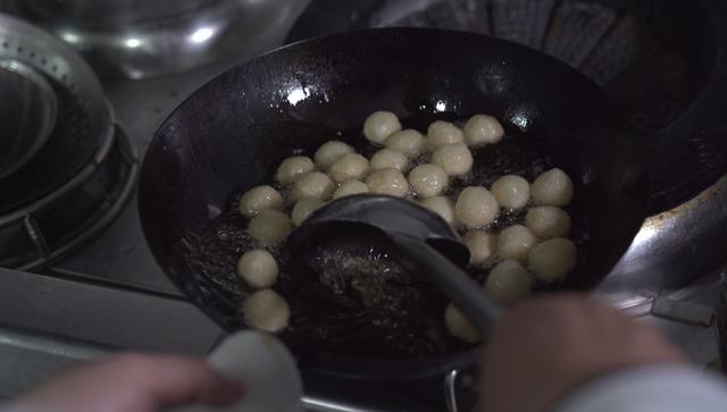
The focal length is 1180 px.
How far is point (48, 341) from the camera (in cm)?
96.9
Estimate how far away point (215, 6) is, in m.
1.266
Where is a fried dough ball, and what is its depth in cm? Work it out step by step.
Location: (260, 201)
Edge pixels: (240, 206), (281, 195)
Apparent span = sqrt((281 - 240)^2 + (206 - 195)^2) = 42 px
Real span: about 3.4 cm
Depth = focal length * real span / apparent span = 1180 * 3.4 / 42 = 95.5 cm
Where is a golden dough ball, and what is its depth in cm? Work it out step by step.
Location: (553, 259)
Edge pixels: (531, 268), (575, 249)
Apparent span = sqrt((575 - 531)^2 + (268 - 249)^2) = 48 px
Real span: about 3.7 cm
Depth = focal length * real span / apparent span = 1180 * 3.7 / 48 = 91.0 cm
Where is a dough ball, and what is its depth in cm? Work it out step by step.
Location: (266, 311)
Edge pixels: (243, 303), (289, 318)
Apparent span = sqrt((289 - 243)^2 + (318 - 303)^2) = 48 px
Real span: about 3.5 cm
Depth = focal length * real span / apparent span = 1180 * 3.5 / 48 = 86.0 cm
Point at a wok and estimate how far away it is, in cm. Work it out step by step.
Location: (340, 107)
Edge pixels: (142, 178), (626, 127)
Apparent span = sqrt((626 - 142)^2 + (178 - 127)^2) = 487 px
Real span: about 40.3 cm
Depth = focal length * real span / apparent span = 1180 * 40.3 / 487 = 97.6 cm
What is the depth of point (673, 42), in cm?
114.4
